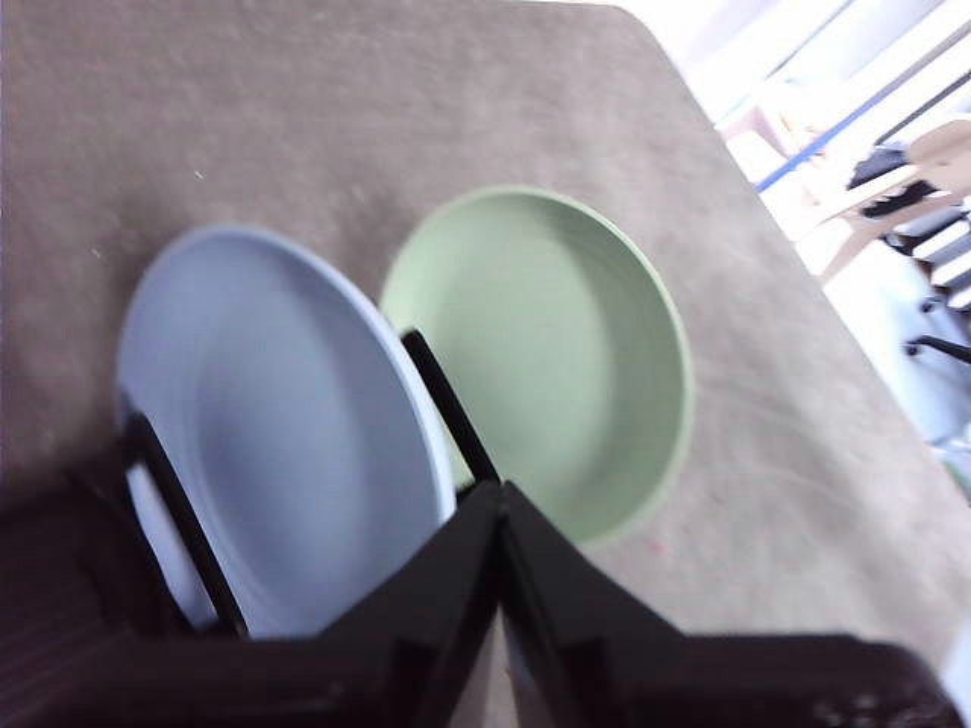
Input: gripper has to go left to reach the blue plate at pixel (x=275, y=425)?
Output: Yep
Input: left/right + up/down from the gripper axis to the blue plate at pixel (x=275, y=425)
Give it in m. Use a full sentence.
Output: It's 0.098 metres left and 0.059 metres down in the gripper's frame.
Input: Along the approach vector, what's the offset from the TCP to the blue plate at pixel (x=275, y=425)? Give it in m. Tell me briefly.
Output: Looks like 0.167 metres.
